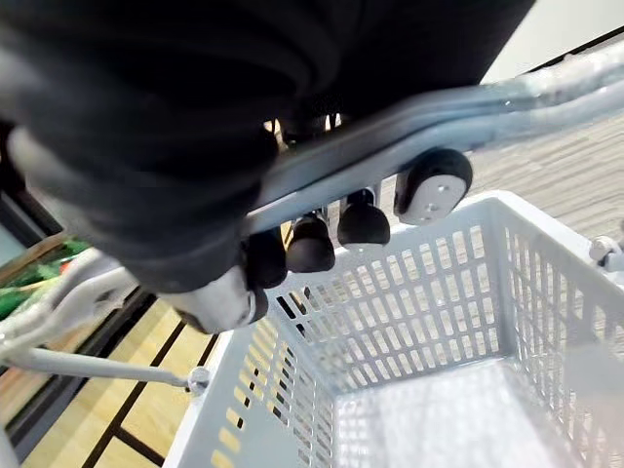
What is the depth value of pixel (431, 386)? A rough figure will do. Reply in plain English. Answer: Close to 34 cm.
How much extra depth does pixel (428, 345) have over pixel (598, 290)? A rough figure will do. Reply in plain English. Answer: by 18 cm
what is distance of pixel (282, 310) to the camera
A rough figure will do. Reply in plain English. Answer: The camera is 33 cm from pixel (282, 310).
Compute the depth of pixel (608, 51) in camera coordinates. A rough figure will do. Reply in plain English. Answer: About 7 cm from the camera.
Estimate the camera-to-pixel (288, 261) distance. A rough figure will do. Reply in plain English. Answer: Roughly 12 cm.
